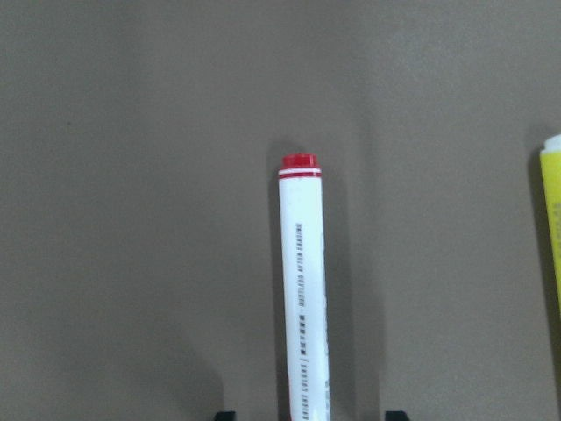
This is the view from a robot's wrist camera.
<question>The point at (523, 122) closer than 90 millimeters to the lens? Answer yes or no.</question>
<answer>no</answer>
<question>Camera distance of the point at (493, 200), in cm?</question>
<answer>16.0 centimeters</answer>
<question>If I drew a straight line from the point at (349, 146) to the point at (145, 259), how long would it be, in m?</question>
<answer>0.090 meters</answer>
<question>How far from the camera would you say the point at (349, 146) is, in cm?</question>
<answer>15.9 centimeters</answer>
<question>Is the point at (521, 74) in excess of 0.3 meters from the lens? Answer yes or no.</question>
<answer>no</answer>
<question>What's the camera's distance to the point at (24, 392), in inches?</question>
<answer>6.1 inches</answer>
